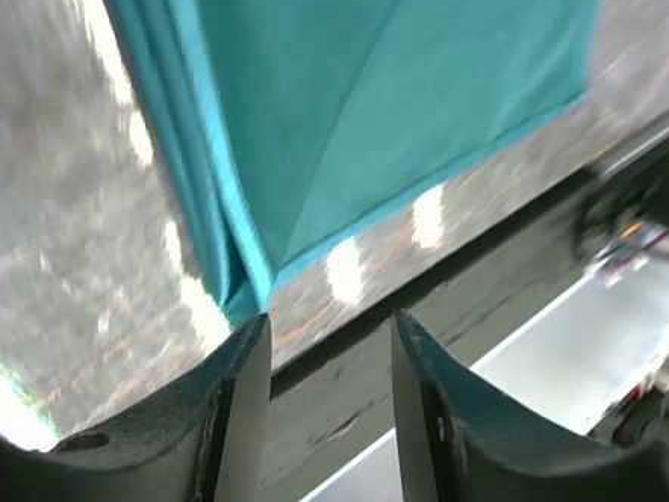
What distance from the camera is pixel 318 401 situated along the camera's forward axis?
1.122 feet

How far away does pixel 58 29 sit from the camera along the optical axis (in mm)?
156

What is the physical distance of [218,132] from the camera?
0.666 ft

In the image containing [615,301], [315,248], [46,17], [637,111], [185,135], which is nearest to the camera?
[46,17]

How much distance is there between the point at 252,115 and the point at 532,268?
0.290 meters

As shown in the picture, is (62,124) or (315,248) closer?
(62,124)

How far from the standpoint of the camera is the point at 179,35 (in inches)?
6.94

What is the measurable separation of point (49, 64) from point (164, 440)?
0.127 m

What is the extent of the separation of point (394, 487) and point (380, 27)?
1.280ft

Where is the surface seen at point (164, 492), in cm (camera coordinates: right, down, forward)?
(-1.7, 2.4, 5.8)

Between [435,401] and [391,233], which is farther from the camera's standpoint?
[391,233]

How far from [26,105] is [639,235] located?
47.9cm

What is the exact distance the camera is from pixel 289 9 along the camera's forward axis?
0.646 feet

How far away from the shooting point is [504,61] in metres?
0.285

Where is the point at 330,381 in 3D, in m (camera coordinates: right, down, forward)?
(-0.002, 0.075, 0.340)

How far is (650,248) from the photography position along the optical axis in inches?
20.12

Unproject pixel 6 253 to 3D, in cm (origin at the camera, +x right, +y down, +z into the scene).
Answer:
(-10.0, 0.1, 18.0)

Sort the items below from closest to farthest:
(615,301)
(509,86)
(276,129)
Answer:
(276,129)
(509,86)
(615,301)

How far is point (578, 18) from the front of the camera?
30.6 centimetres

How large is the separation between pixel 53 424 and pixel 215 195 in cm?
11.0

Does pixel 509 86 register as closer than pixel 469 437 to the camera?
No

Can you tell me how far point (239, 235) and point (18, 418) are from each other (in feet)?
0.344

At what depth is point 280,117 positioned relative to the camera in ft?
0.715
